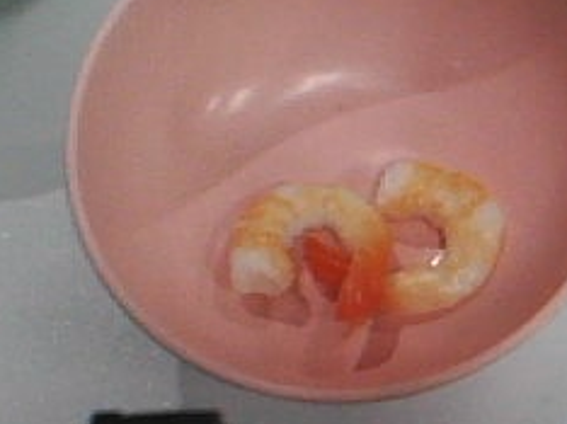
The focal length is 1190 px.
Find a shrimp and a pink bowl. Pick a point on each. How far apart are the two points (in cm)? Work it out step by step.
Shrimp: pixel (415, 190), depth ≈ 32.7 cm
Pink bowl: pixel (328, 37), depth ≈ 33.8 cm
Difference in the image plane ≈ 5.0 cm
Depth difference = 33.8 − 32.7 = 1.1 cm
Straight-line distance = √(difference in the image plane² + depth difference²) = √(5.0² + 1.1²) = 5.1 cm
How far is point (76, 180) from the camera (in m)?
0.282
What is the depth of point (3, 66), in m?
0.366
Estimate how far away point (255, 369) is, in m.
0.284
